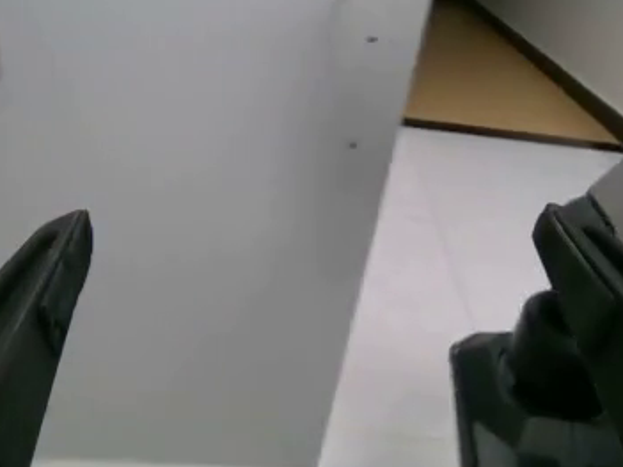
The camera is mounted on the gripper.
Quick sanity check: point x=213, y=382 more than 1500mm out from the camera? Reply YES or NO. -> NO
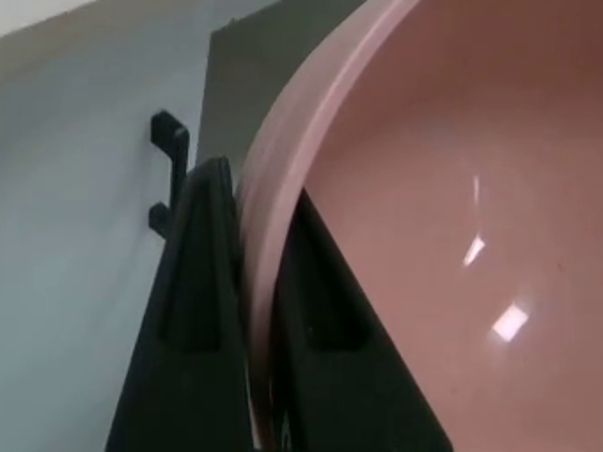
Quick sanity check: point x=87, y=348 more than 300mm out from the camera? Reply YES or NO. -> YES
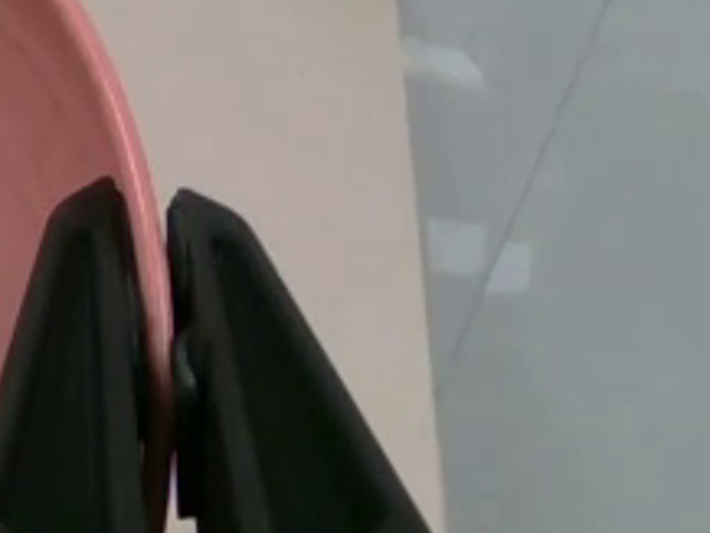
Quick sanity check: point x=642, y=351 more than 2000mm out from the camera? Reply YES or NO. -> NO
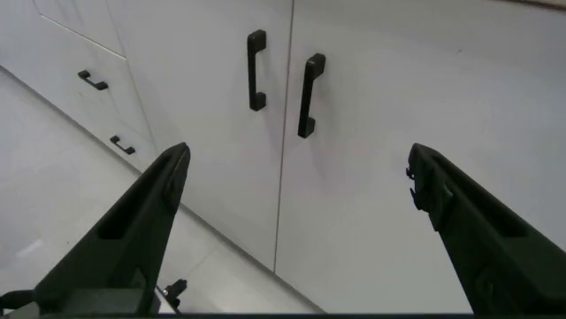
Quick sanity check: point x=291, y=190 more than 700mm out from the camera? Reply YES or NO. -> NO
